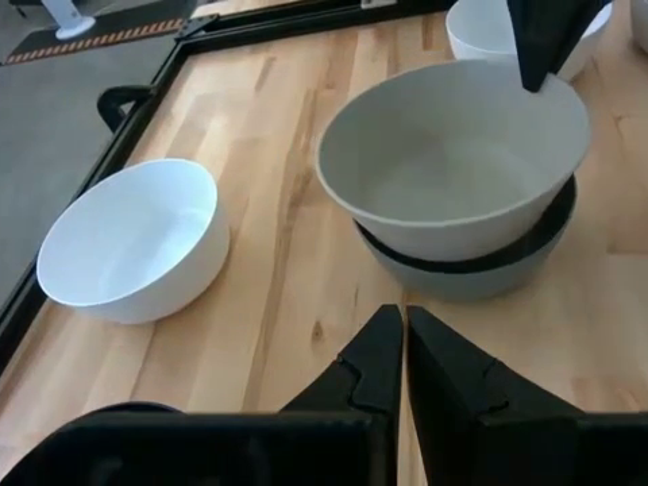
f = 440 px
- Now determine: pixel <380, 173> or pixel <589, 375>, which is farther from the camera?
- pixel <380, 173>
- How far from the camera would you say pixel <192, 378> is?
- 34.7 cm
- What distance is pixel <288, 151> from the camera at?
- 48.9 cm
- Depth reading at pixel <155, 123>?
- 60.0 cm
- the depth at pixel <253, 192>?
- 46.3 cm
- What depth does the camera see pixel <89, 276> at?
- 40.7 cm
